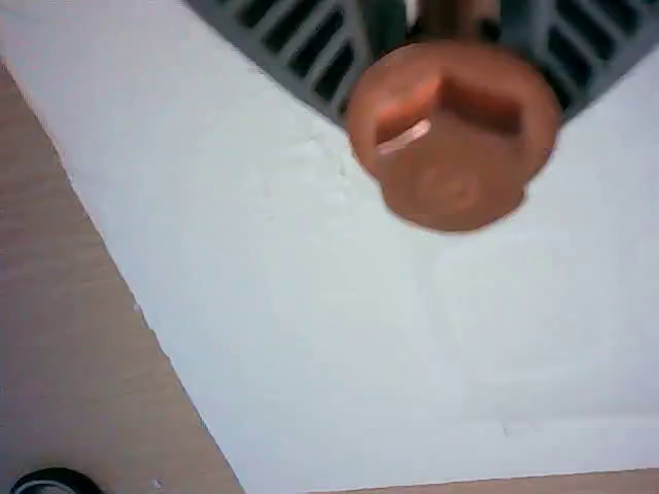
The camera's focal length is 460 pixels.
the spot at pixel (211, 302) distance to camera (mm) ... 178
straight-line distance the spot at pixel (180, 394) to the spot at pixel (297, 267) (mm) ... 75
depth reading for the spot at pixel (180, 394) (mm) ... 191
depth of the spot at pixel (223, 265) (mm) ... 173
real distance the spot at pixel (223, 265) to the spot at pixel (211, 302) (mm) ... 16
lens-to-spot at pixel (338, 341) distance (mm) ... 180
the spot at pixel (338, 341) / the spot at pixel (204, 292) distance (mm) ... 54
viewer distance to the spot at pixel (331, 331) (mm) ... 179
